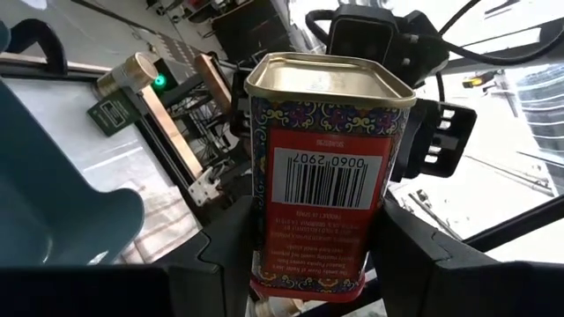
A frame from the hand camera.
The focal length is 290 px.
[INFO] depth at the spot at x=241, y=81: 22.4 cm
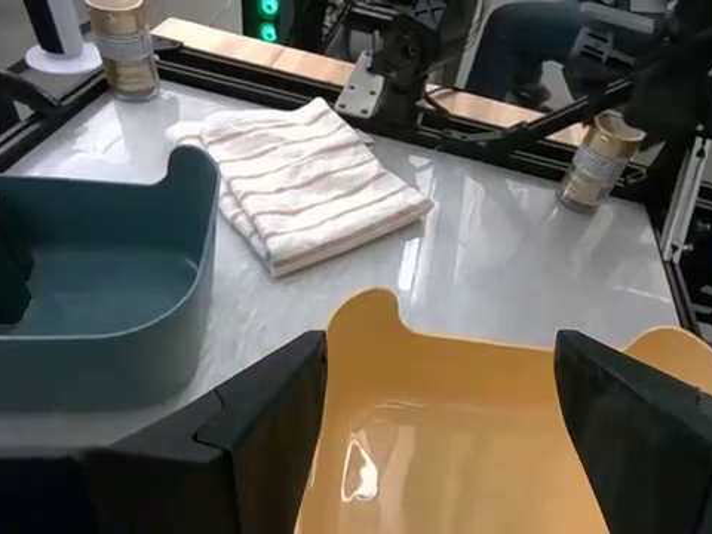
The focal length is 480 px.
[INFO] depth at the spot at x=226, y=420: 6.6 cm
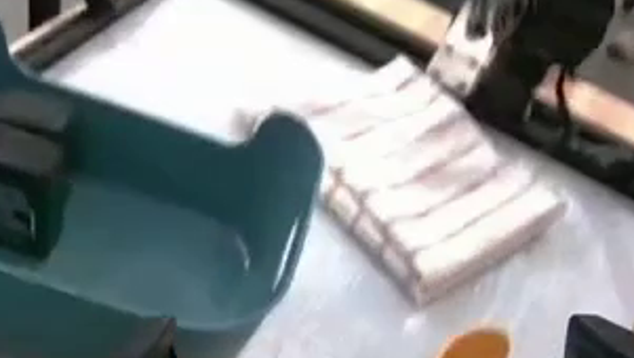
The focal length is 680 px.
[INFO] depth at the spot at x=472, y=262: 54.6 cm
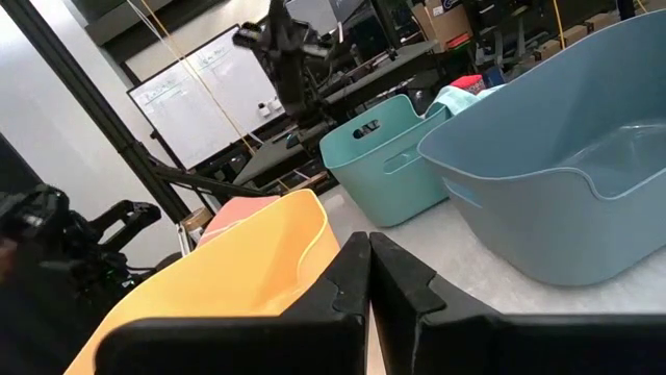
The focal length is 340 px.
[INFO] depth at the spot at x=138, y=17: 310.9 cm
